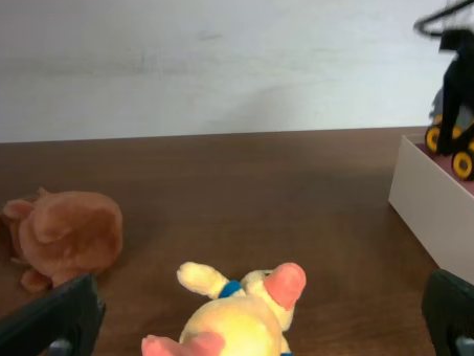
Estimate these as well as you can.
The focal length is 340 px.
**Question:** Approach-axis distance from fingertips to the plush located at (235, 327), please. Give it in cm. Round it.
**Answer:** 7 centimetres

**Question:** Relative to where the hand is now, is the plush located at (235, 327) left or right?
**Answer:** Left

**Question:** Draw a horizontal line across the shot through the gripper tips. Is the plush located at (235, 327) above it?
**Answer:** No

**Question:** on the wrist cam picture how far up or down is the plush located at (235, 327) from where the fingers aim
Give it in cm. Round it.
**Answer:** Down 10 centimetres

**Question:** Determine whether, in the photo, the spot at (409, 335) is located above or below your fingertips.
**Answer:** Below

